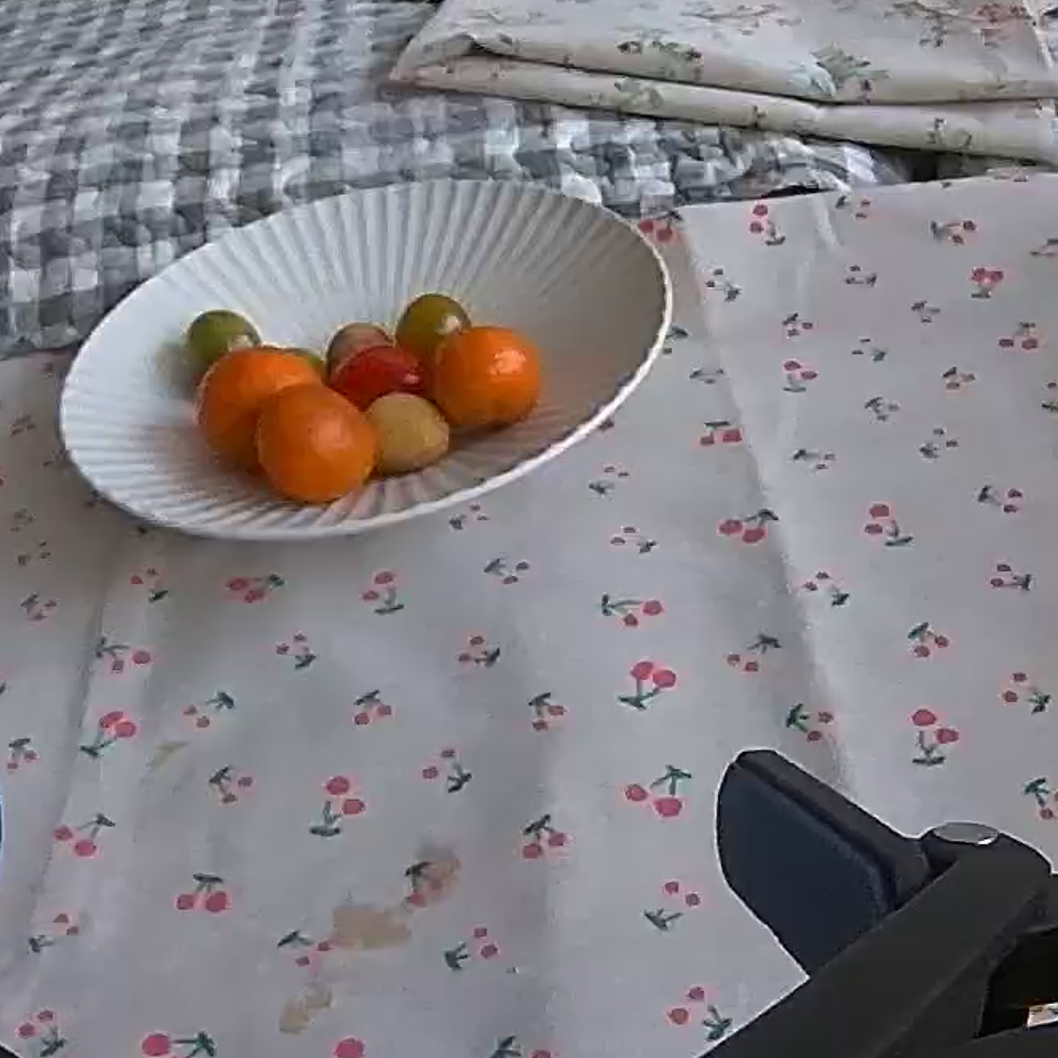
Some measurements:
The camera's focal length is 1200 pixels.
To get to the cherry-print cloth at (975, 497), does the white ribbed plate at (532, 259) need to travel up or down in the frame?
down
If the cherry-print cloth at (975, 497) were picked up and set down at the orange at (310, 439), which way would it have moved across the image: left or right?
left
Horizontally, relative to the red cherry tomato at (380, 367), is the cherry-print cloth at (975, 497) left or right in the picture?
right
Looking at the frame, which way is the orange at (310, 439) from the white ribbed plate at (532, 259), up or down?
down
